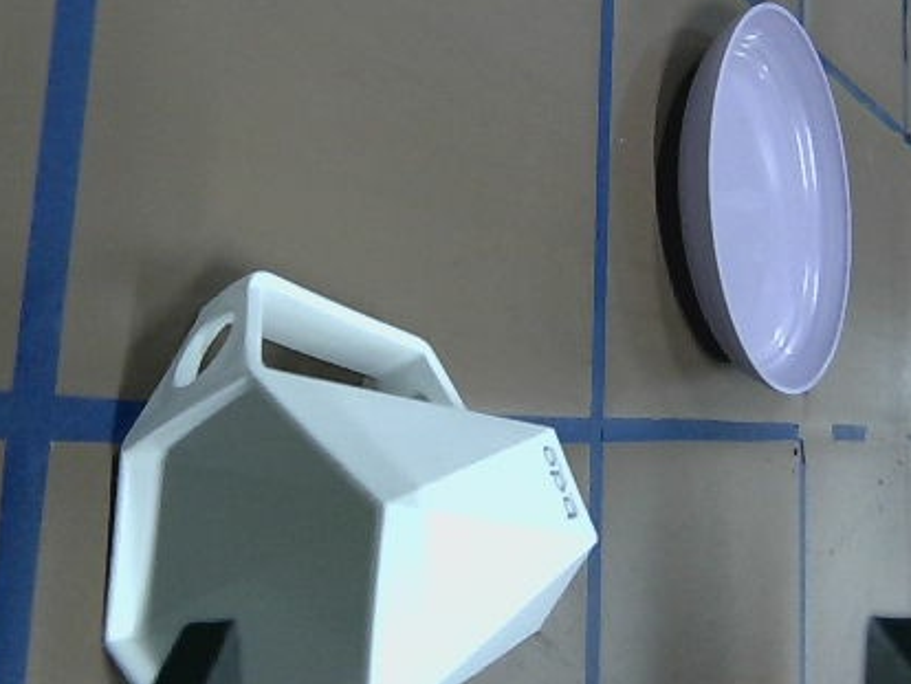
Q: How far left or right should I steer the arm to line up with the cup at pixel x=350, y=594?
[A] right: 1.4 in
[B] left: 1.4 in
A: [B]
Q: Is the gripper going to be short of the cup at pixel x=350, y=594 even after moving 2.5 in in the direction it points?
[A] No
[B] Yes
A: [A]
